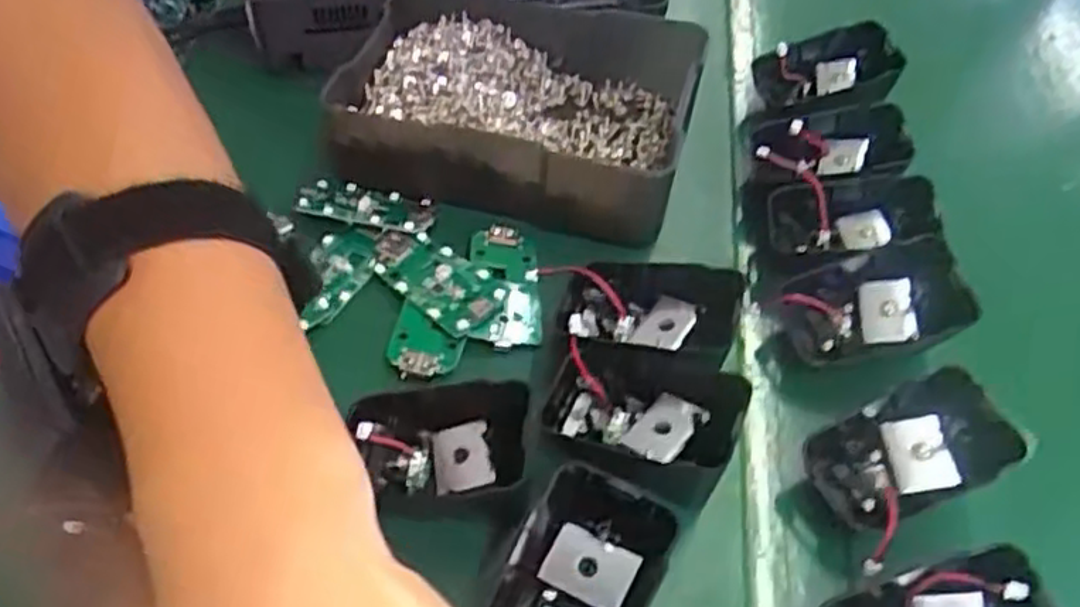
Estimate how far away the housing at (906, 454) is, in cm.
30.8
